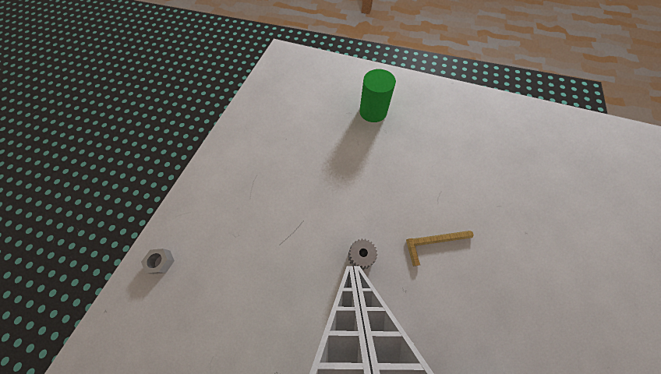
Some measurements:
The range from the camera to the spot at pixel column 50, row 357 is 18.9 centimeters.
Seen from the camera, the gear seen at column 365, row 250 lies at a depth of 19.7 centimeters.
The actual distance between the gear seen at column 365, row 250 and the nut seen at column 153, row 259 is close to 18.5 centimeters.
